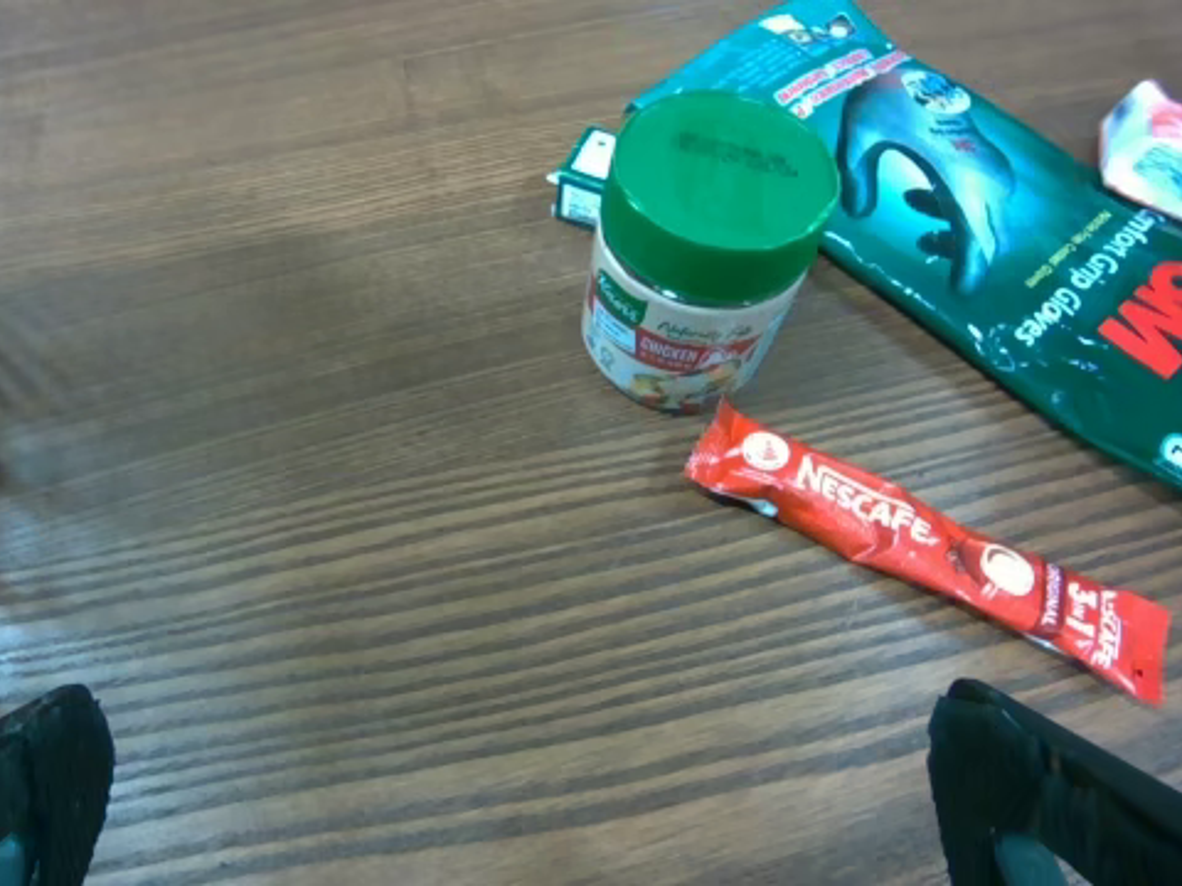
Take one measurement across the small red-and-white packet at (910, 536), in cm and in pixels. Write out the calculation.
Physical size ≈ 15.3 cm
Opposite edges: (702, 437), (1162, 657)
Size in pixels = √((1162 - 702)² + (657 - 437)²) = 510 px
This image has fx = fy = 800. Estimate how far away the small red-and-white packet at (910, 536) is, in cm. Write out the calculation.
Distance = focal length · physical size / size in pixels = 800 · 15.3 / 510 = 24.0 cm
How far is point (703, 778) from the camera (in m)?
0.227
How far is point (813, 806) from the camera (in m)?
0.224
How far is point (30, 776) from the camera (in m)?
0.079
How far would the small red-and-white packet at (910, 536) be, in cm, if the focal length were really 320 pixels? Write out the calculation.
Distance = focal length · physical size / size in pixels = 320 · 15.3 / 510 = 9.6 cm
